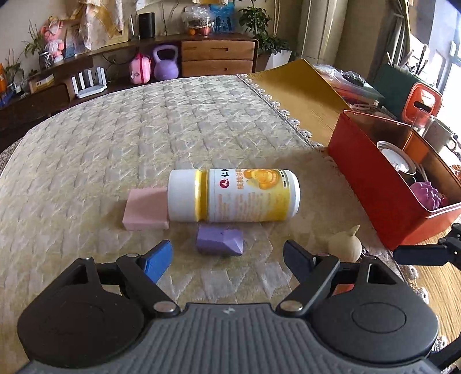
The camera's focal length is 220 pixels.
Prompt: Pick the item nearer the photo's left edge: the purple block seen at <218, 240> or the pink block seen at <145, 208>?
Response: the pink block

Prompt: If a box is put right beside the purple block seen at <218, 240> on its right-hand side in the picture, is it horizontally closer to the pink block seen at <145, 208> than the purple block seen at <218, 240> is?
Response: no

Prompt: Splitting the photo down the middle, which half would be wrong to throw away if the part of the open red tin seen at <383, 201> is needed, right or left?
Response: right

